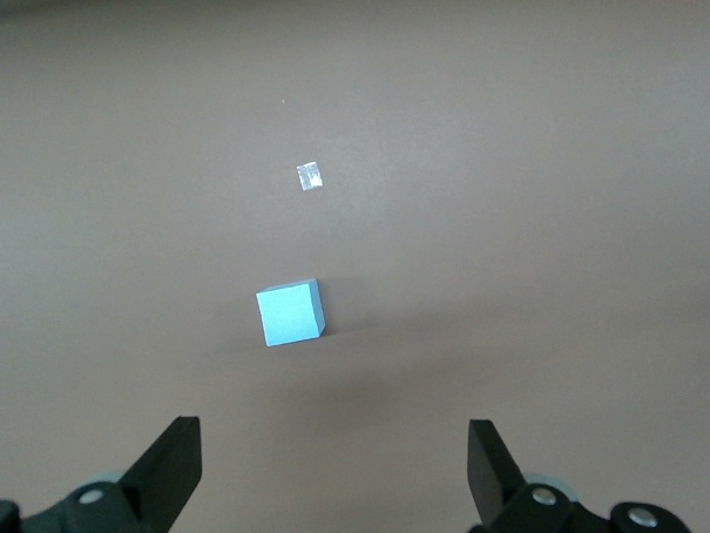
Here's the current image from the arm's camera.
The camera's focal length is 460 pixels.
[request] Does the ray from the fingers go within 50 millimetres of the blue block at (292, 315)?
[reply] No
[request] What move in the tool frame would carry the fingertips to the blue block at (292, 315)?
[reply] Left: 70 millimetres; down: 33 millimetres; forward: 337 millimetres
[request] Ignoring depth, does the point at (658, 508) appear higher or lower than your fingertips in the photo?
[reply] Lower
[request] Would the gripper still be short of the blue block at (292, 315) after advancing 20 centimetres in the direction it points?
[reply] Yes
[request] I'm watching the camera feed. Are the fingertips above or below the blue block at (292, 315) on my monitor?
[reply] Below
